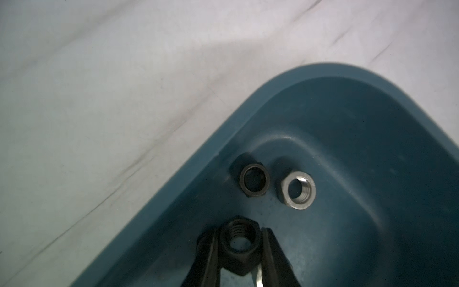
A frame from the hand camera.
To bring the black nut at x=238, y=261 over to the small silver nut at x=300, y=202, does the robot need to move it down or up in the image?

Up

Would the gripper, opening to 1 cm, be too small for the small silver nut at x=300, y=202?

Yes

